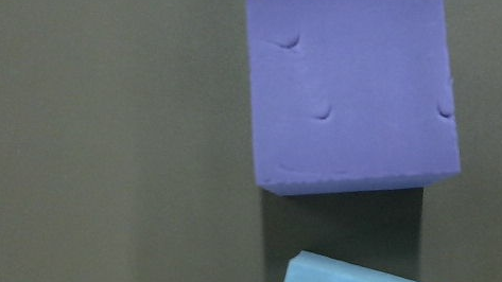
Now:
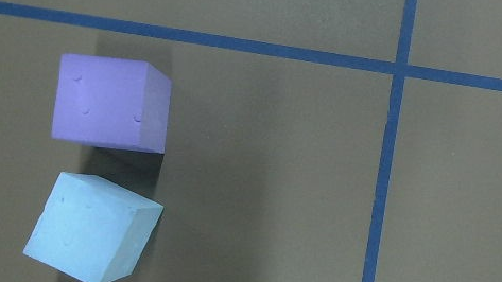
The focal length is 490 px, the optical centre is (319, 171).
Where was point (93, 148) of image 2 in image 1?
[283, 199]
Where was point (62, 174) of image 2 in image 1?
[292, 265]
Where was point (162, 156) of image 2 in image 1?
[422, 193]
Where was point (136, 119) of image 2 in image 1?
[442, 111]
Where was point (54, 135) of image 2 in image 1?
[261, 179]
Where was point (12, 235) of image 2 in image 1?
out of view
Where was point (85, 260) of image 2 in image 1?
out of view
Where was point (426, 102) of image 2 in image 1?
out of view
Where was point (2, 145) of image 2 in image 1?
[112, 221]
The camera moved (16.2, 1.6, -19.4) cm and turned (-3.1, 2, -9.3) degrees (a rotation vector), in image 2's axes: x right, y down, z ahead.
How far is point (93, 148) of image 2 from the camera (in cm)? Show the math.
In image 1: (283, 199)
Lens distortion: small
With the camera's turn undone = (283, 199) rotated by (3.1, -2, 9.3) degrees = (264, 165)
Parallax in x = 264 - 93 = 171 px
Pixels from centre = 264 - 319 = -55 px
Depth = (focal length * move right - pixels from centre * move ahead) / parallax = (490 * 16.2 - (-55) * (-19.4)) / 171 = (7938 - 1067) / 171 = 6871 / 171 = 40.2 cm
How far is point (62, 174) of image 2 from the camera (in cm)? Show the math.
In image 1: (292, 265)
Lens distortion: small
With the camera's turn undone = (292, 265) rotated by (3.1, -2, 9.3) degrees = (263, 231)
Parallax in x = 263 - 62 = 201 px
Pixels from centre = 263 - 319 = -56 px
Depth = (focal length * move right - pixels from centre * move ahead) / parallax = (490 * 16.2 - (-56) * (-19.4)) / 201 = (7938 - 1086.4) / 201 = 6851.6 / 201 = 34.1 cm
